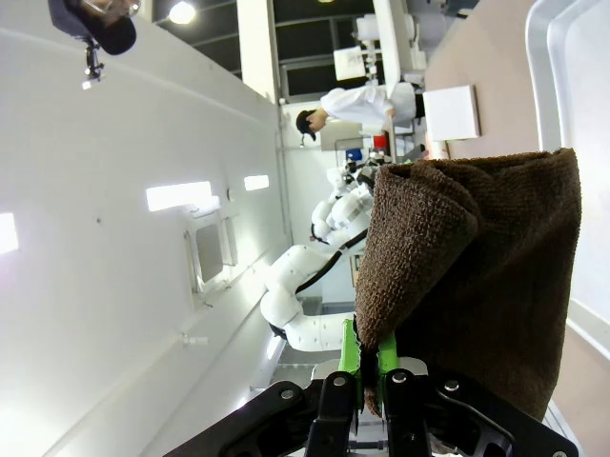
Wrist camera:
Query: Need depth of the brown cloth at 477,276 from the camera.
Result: About 4.8 inches
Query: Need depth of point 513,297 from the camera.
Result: About 5.0 inches
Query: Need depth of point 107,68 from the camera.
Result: About 75.1 inches
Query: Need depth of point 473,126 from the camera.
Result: About 23.2 inches
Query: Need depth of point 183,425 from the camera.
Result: About 97.8 inches
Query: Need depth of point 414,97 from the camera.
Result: About 89.0 inches
